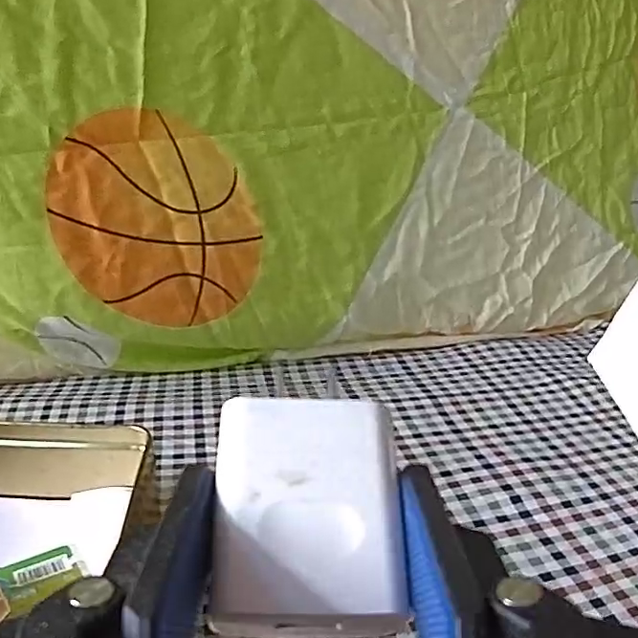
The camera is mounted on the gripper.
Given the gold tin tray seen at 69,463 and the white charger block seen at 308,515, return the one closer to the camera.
The white charger block sits closer.
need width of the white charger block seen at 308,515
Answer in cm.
My estimate is 3.4 cm.
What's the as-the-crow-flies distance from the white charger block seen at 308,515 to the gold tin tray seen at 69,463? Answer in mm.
Roughly 210 mm in a straight line.
